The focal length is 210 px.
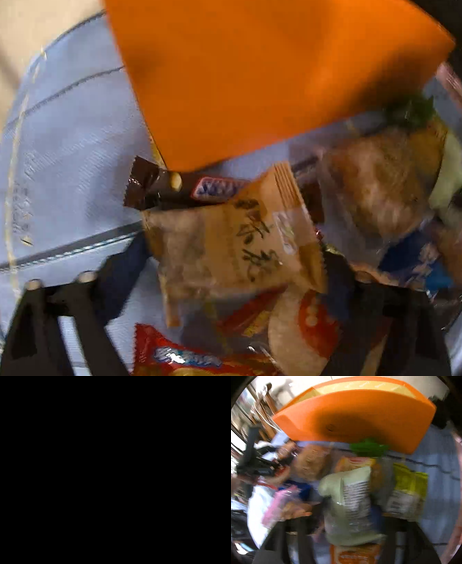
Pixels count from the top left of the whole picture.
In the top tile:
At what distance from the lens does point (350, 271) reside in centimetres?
7.3

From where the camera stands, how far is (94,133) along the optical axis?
141 millimetres

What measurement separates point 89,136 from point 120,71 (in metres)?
0.080

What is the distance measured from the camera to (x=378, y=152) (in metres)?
0.125

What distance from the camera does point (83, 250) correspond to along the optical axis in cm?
10.9

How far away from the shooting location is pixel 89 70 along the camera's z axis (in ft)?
0.556

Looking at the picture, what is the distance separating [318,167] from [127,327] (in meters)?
0.161

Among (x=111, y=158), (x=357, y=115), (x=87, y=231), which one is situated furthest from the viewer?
(x=357, y=115)

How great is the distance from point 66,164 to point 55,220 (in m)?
0.045

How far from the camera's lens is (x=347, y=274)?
0.236 ft

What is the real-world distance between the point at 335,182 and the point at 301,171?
0.024 meters

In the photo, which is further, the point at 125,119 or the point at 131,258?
the point at 125,119

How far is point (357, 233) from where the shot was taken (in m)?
0.123

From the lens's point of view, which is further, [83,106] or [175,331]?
[83,106]

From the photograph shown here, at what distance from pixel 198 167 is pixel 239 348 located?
113mm

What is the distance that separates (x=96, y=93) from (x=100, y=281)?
176 mm

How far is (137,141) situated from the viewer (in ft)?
0.460

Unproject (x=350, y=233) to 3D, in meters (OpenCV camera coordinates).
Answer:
(0.079, 0.031, 0.123)

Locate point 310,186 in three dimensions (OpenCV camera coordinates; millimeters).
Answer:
(52, -1, 132)

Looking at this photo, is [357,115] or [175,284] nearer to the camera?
[175,284]

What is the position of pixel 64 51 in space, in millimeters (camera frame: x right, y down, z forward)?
(-248, -201, 193)

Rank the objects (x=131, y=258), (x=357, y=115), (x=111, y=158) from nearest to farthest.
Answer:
1. (x=131, y=258)
2. (x=111, y=158)
3. (x=357, y=115)

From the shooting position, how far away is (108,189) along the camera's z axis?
0.126 meters
